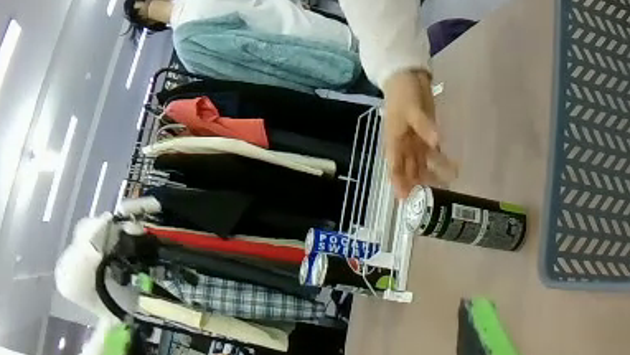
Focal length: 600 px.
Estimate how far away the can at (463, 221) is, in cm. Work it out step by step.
Physical size ≈ 5.2 cm
Opposite edges: (460, 241), (469, 196)
Size in pixels = √((469 − 460)² + (241 − 196)²) = 46 px
Depth = focal length × physical size / size in pixels = 600 × 5.2 / 46 = 67.8 cm
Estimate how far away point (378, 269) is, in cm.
107.8
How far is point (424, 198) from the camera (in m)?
0.647
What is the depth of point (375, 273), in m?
1.070
